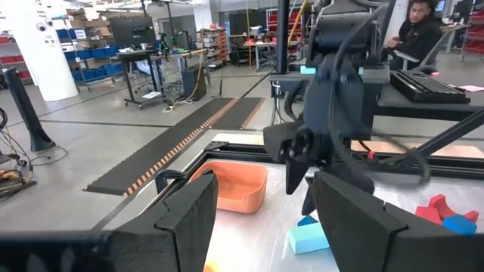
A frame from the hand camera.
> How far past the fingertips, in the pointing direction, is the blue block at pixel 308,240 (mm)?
Approximately 212 mm.
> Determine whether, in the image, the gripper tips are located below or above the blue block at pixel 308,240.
Above.
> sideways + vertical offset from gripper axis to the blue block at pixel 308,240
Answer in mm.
Right by 91 mm, down by 230 mm.
